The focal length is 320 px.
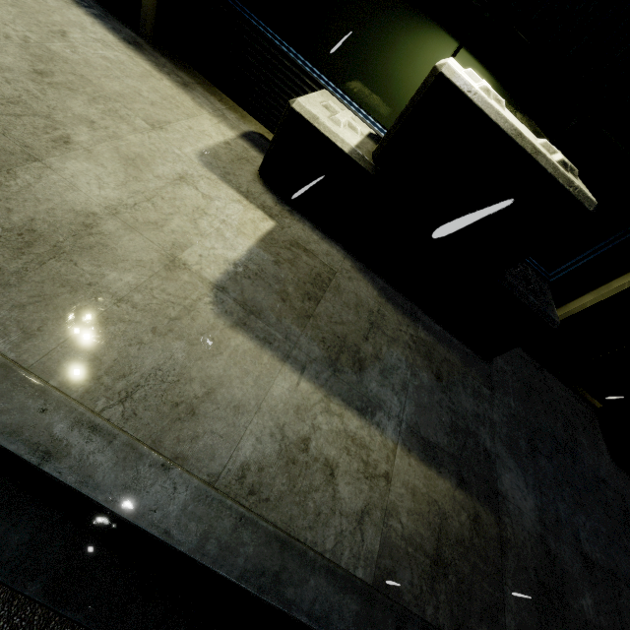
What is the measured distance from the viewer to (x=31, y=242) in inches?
83.7

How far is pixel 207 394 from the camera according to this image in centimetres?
219

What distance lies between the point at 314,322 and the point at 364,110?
3029 mm

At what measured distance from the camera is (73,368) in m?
1.87

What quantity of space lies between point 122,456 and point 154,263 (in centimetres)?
144

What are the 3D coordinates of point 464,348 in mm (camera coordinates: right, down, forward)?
(1994, 454, 4211)

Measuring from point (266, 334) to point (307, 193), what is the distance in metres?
1.94

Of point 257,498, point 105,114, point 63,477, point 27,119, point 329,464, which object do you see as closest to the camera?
point 63,477

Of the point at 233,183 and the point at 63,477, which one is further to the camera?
the point at 233,183

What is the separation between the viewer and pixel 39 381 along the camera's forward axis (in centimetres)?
175

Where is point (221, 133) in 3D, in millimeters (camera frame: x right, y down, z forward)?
(-1175, -2295, 3980)

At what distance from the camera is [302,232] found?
3742 mm

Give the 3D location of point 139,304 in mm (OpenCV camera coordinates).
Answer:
(-1271, -75, 2279)

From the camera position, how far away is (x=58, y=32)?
3398mm

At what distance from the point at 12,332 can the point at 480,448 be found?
404cm

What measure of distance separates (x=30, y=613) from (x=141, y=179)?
303 centimetres

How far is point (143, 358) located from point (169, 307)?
454 mm

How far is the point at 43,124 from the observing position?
2678 millimetres

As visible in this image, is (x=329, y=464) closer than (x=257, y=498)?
No

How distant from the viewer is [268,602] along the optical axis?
1751mm

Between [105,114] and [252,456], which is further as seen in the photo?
[105,114]

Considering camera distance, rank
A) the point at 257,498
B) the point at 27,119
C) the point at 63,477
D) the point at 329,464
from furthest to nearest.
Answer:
the point at 27,119
the point at 329,464
the point at 257,498
the point at 63,477

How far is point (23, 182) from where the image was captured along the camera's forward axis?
2316mm
